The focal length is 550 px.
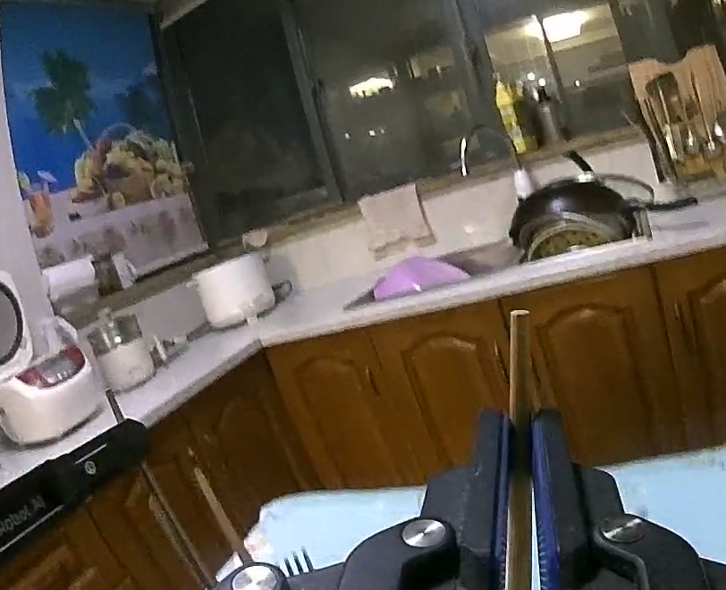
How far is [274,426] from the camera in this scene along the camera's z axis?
1.548 metres

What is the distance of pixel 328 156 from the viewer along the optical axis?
2.117 metres

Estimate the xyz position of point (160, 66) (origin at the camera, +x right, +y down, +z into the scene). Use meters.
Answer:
(-1.000, -1.018, 2.296)

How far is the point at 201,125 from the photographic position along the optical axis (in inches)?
92.42

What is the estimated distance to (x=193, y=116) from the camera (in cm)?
235.0

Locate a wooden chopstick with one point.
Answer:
[518,526]

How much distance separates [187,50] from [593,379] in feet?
7.227

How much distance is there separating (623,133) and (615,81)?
0.860 feet

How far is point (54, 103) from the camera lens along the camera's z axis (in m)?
1.770

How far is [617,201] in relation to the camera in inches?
47.09

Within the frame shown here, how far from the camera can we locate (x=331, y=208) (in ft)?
6.851

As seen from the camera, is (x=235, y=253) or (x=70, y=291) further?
(x=235, y=253)

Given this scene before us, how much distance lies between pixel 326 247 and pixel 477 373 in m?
0.925

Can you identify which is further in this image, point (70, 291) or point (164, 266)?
point (164, 266)

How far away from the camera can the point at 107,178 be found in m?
1.981

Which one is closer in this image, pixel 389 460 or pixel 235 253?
pixel 389 460

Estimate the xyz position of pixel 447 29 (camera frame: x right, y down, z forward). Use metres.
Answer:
(0.258, -0.940, 1.788)

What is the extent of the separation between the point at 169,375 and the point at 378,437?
0.612m
